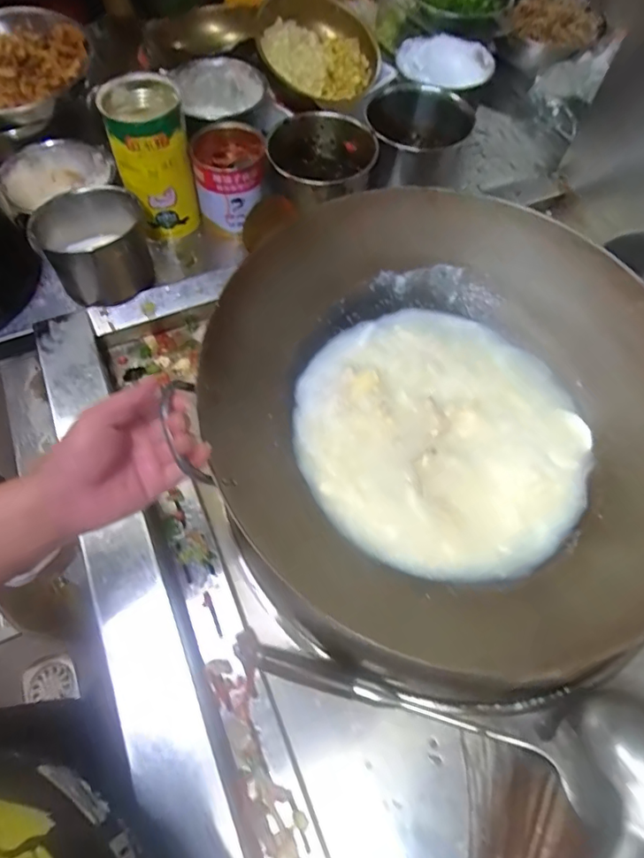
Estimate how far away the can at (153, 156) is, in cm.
68.3
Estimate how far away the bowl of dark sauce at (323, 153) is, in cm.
70.7
